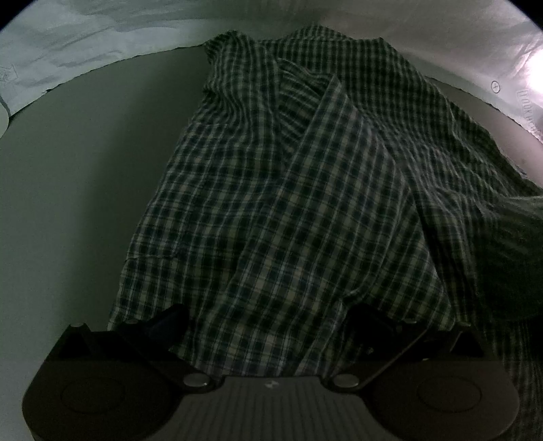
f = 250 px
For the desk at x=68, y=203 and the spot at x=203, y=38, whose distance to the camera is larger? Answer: spot at x=203, y=38
